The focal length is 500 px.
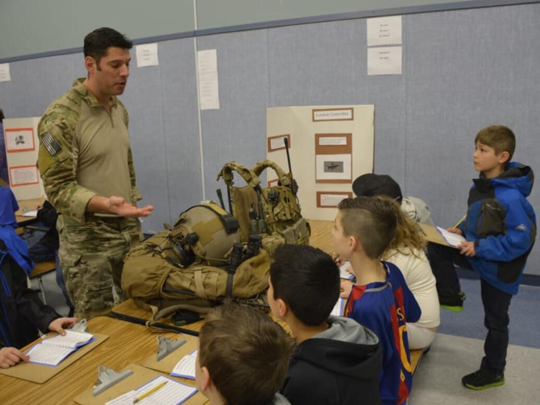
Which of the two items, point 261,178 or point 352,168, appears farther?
point 261,178

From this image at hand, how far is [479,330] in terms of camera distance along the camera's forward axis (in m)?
3.16

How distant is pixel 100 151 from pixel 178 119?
2787 millimetres

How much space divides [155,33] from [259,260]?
3772mm

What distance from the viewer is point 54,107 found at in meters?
2.30

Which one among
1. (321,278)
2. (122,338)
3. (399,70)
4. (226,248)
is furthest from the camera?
(399,70)

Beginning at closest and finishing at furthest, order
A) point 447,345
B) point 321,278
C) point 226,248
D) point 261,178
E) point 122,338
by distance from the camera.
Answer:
point 321,278 < point 122,338 < point 226,248 < point 447,345 < point 261,178

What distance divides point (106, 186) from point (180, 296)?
0.87 m

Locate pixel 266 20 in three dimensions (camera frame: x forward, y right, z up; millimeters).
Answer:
(4487, -33, 1633)

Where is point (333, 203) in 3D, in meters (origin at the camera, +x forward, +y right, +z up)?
(3.28, 0.42, 0.00)

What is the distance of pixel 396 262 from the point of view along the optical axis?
6.80ft

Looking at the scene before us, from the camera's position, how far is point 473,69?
3.76m

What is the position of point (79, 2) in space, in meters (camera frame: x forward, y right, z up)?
(5.44, -2.09, 2.19)

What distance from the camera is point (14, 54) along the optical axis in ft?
19.9

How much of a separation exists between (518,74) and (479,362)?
2.10m

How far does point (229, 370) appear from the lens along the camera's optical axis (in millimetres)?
1073

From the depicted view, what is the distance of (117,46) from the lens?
2.34 meters

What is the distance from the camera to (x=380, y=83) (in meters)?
4.06

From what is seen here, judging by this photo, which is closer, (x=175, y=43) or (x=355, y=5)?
(x=355, y=5)

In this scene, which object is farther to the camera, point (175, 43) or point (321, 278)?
point (175, 43)

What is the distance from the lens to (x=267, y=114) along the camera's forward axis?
3258 mm

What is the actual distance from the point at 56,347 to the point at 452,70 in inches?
132

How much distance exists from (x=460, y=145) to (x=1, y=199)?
3304mm
